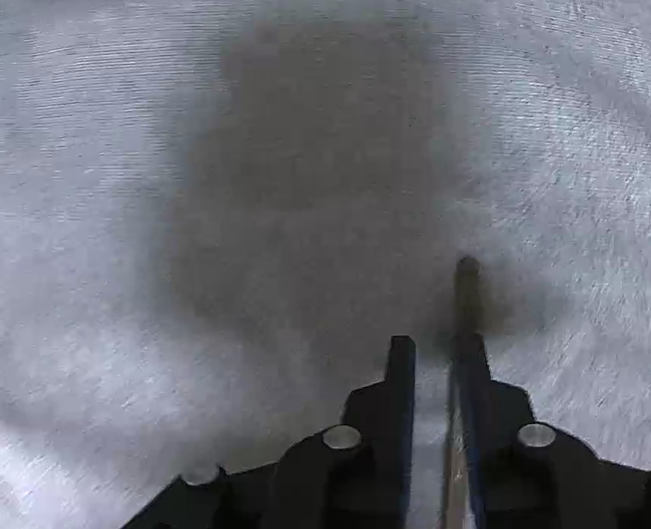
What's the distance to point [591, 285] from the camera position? 12.7 cm.
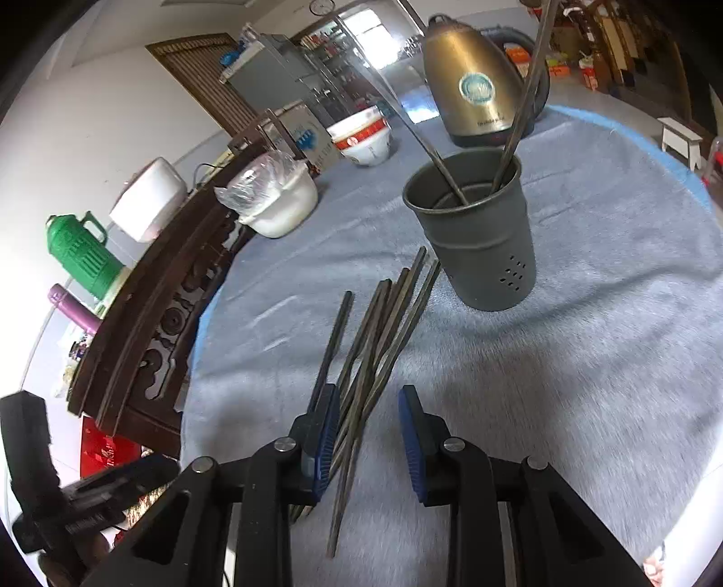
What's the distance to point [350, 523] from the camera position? 15.6 cm.
